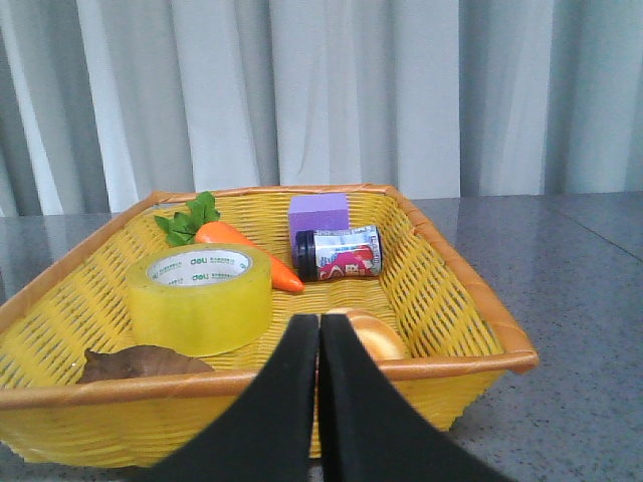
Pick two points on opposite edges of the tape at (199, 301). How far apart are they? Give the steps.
Actual size: about 10.3 cm
Edges: (128, 304), (270, 296)
Size in the image = sqrt((270 - 128)^2 + (304 - 296)^2) = 142 px
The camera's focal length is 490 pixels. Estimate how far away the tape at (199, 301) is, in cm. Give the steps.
Depth = focal length * actual size / size in the image = 490 * 10.3 / 142 = 35.5 cm
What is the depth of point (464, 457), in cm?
6.2
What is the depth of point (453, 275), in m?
0.332
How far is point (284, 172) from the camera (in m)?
0.744
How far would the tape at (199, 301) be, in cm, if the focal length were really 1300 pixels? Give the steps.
Depth = focal length * actual size / size in the image = 1300 * 10.3 / 142 = 94.3 cm
